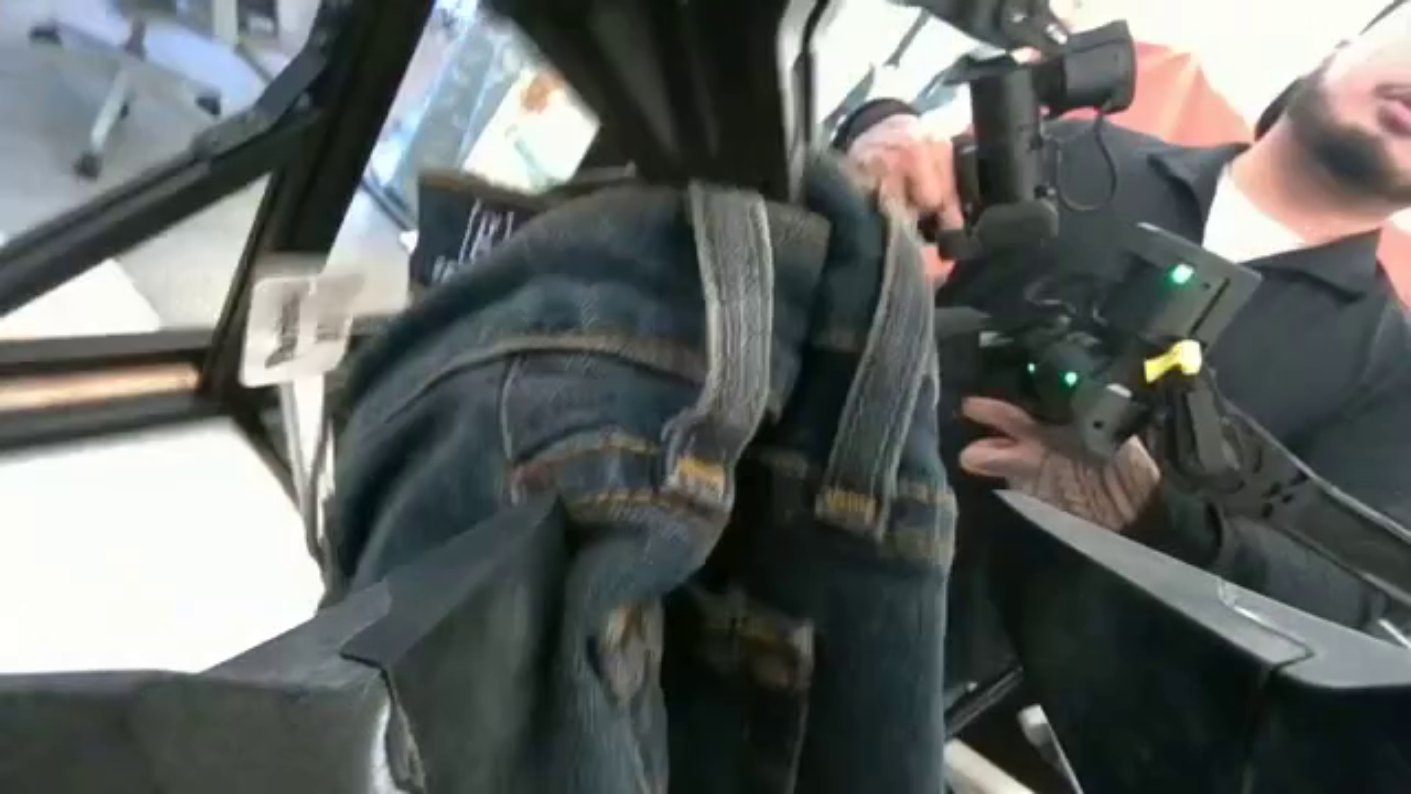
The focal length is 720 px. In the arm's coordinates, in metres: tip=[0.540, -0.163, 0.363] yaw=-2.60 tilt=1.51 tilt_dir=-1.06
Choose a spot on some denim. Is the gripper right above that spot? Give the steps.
Denim: pixel (664, 367)
Going straight down, the gripper lands: below the image
Offset right in the image ≈ -0.026 m
Offset up in the image ≈ 0.011 m
Image right, in the arm's axes = (cos(yaw), sin(yaw)) = (cos(-2.60), sin(-2.60)) = (-0.857, -0.516)
Image up, in the arm's axes = (-sin(yaw), cos(yaw)) = (0.516, -0.857)
Move = offset right * image right + offset up * image up = -0.026 * (-0.857, -0.516) + 0.011 * (0.516, -0.857) = (0.028, 0.004) m
Goal = tip + move = (0.540, -0.163) + (0.028, 0.004) = (0.568, -0.159) m
Length of the move = sqrt(0.028^2 + 0.004^2) = 0.028 m
Lined up (within 0.02 m)? 0.028 >= 0.02, so no
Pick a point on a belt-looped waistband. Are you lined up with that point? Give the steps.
Belt-looped waistband: pixel (708, 433)
Going straight down, the gripper lands: below the image
Offset right in the image ≈ -0.017 m
Offset up in the image ≈ 0.003 m
Image right, in the arm's axes = (cos(yaw), sin(yaw)) = (cos(-2.60), sin(-2.60)) = (-0.857, -0.516)
Image up, in the arm's axes = (-sin(yaw), cos(yaw)) = (0.516, -0.857)
Move = offset right * image right + offset up * image up = -0.017 * (-0.857, -0.516) + 0.003 * (0.516, -0.857) = (0.016, 0.006) m
Goal = tip + move = (0.540, -0.163) + (0.016, 0.006) = (0.556, -0.157) m
Length of the move = sqrt(0.016^2 + 0.006^2) = 0.017 m
Lined up (within 0.02 m)? 0.017 < 0.02, so yes
